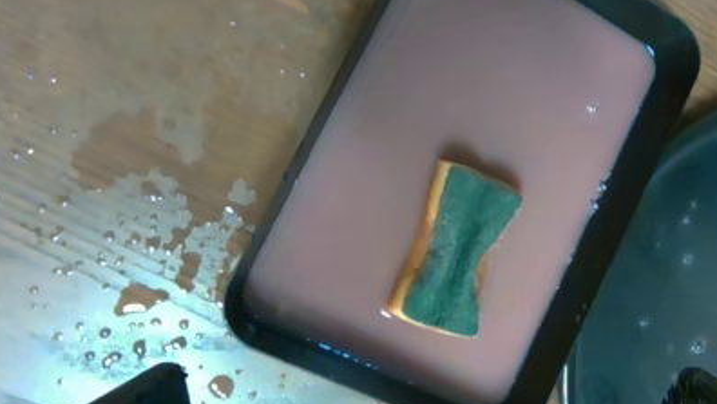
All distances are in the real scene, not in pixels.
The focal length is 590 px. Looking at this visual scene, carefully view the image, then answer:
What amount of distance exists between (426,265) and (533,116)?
11.6 centimetres

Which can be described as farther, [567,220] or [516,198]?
[567,220]

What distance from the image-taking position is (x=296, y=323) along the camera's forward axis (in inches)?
13.54

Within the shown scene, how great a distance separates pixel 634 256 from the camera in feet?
1.189

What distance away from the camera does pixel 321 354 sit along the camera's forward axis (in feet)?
1.134

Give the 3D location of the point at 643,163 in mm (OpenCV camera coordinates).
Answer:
(180, -24, 351)

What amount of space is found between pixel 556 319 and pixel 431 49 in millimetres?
183

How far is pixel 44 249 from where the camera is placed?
328 mm

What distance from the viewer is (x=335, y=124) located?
34.1 centimetres

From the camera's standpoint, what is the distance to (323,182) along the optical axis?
1.121ft

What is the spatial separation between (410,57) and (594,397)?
24.4cm

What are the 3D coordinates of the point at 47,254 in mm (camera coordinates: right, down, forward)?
(-160, 27, 328)

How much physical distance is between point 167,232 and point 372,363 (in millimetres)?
137

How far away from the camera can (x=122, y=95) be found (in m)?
0.329

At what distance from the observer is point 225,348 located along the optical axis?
13.42 inches

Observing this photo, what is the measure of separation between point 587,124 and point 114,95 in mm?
275

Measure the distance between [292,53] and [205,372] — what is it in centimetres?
18.4

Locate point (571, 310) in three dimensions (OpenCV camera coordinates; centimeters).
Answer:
(13.3, 6.8, 35.5)

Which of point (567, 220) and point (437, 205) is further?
point (567, 220)

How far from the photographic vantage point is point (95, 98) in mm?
327
